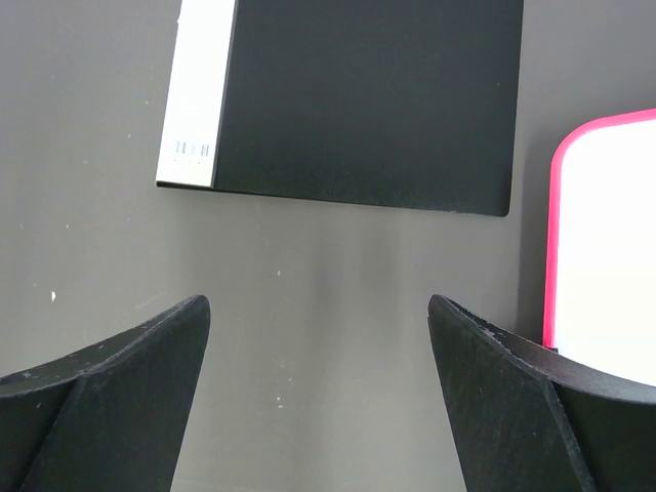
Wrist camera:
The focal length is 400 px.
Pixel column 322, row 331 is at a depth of 26.7 centimeters.
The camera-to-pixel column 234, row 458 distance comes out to 26.5 centimeters.
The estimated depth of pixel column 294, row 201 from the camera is 27.6 centimeters.
